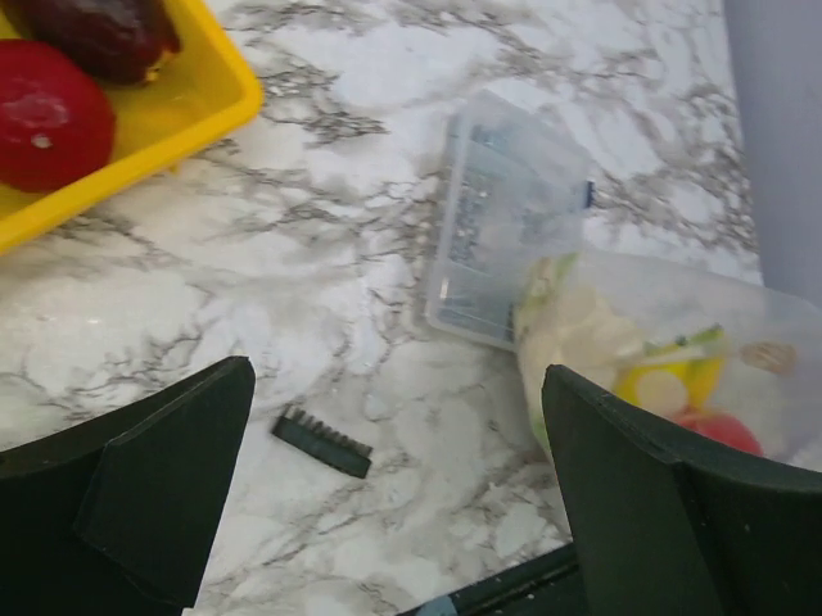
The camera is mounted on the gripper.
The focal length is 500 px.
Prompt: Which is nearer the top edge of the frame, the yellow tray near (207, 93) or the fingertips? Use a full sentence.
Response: The yellow tray near (207, 93) is closer to the top edge than the fingertips.

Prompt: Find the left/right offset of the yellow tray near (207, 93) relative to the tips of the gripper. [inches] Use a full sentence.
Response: The lateral move that lines the hand up with the yellow tray near (207, 93) is 5.0 in to the left.

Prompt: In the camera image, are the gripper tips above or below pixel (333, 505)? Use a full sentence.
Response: In the camera image, the gripper tips are above pixel (333, 505).

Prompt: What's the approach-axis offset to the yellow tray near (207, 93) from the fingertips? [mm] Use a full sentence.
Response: The approach depth from the fingertips to the yellow tray near (207, 93) is about 233 mm.

